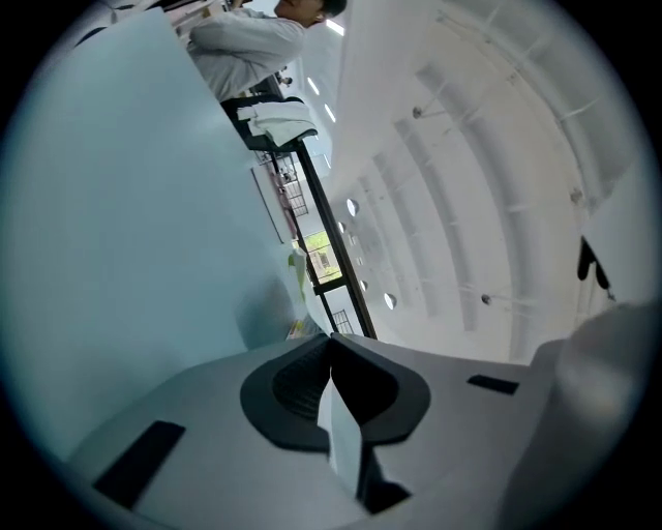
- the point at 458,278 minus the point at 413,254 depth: -5 feet.
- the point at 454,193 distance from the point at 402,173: 5 feet.
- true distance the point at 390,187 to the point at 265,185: 17 feet.
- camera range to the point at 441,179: 9 feet.
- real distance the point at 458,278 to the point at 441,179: 8 feet.
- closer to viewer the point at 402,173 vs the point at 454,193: The point at 454,193.
